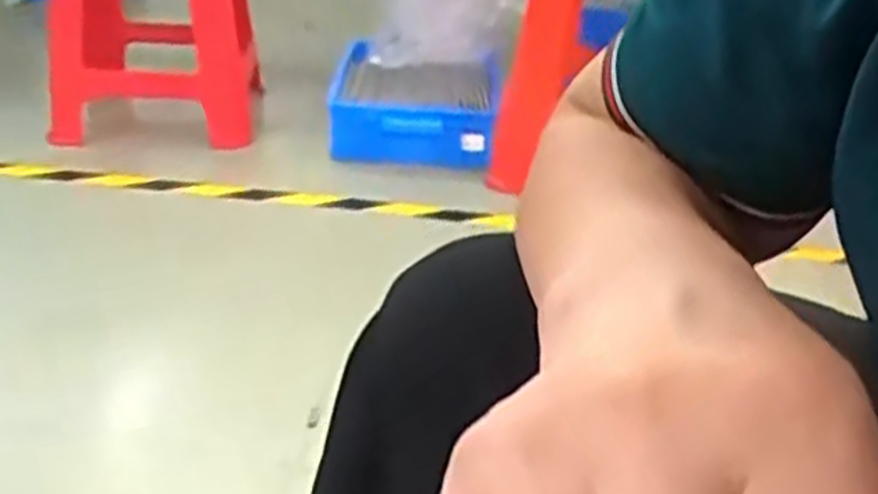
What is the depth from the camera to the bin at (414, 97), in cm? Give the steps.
Edges: (326, 101), (499, 101)
Real span across the line of sight ≈ 31.2 cm
Span in pixels = 499 - 326 = 173 px
Focal length ≈ 940 px
Depth = focal length * real span / span in pixels = 940 * 31.2 / 173 = 169.5 cm
